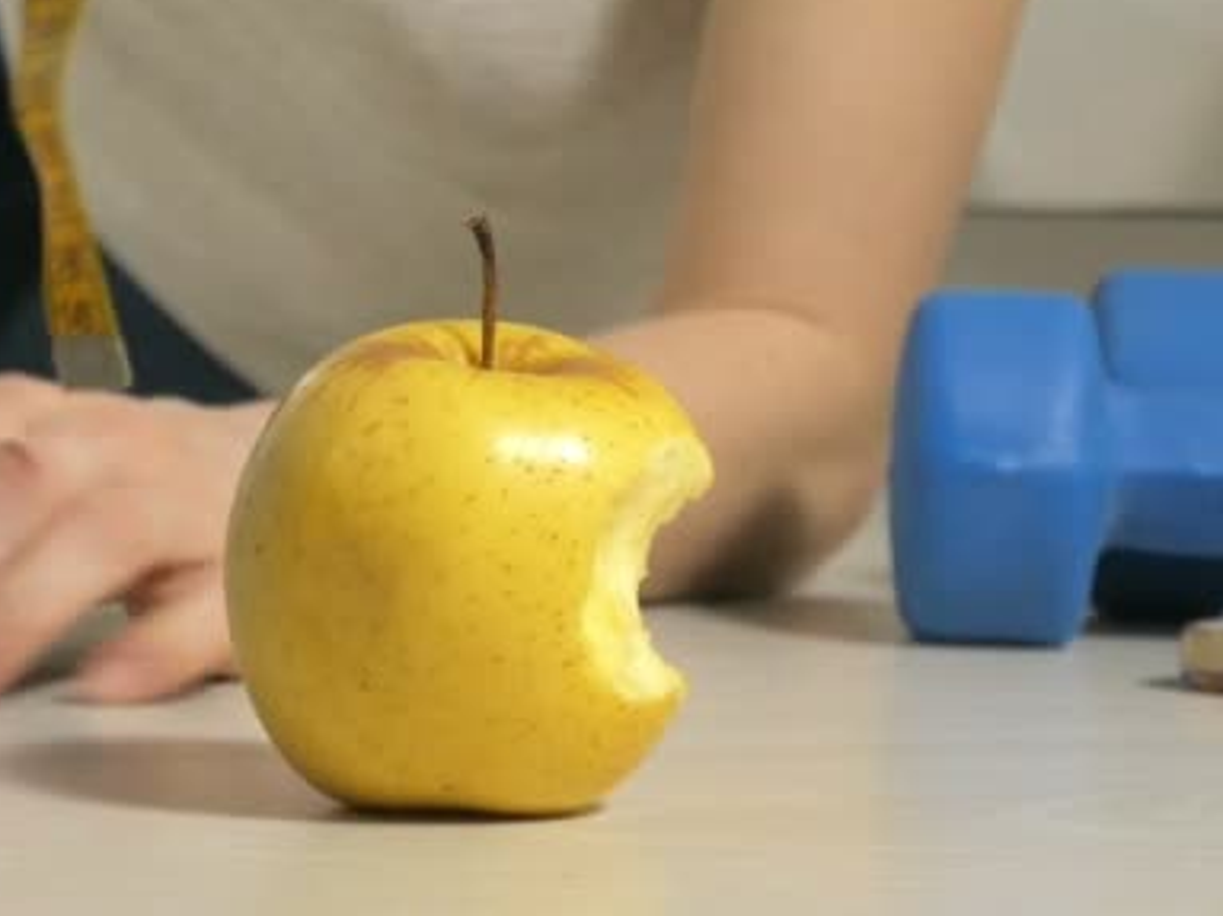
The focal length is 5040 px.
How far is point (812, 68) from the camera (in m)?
1.114
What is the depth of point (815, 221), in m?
1.111
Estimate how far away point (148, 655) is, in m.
0.926
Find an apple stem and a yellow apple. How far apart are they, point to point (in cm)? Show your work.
Apple stem: at (486, 285), depth ≈ 81.1 cm
Yellow apple: at (458, 566), depth ≈ 79.3 cm
Difference in the image plane ≈ 4.5 cm
Depth difference = 81.1 - 79.3 = 1.8 cm
Distance = √(difference in the image plane² + depth difference²) = √(4.5² + 1.8²) = 4.8 cm
